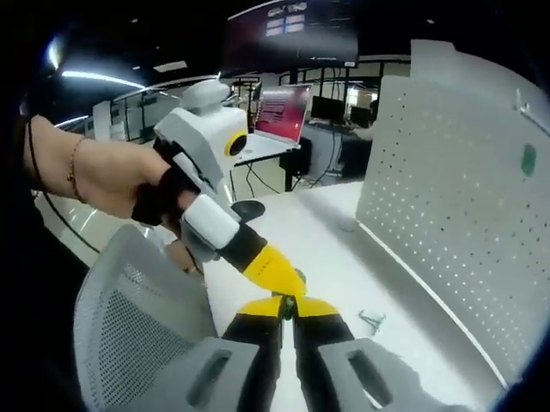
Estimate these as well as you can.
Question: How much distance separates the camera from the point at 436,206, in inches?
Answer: 9.4 inches

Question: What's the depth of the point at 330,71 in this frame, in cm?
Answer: 376.0 centimeters

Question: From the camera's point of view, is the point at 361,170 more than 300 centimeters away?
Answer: no

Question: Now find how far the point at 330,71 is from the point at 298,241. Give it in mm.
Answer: 5257 millimeters

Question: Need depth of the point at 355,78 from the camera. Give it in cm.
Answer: 324.1 centimeters

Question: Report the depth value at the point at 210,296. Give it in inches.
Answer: 10.3 inches

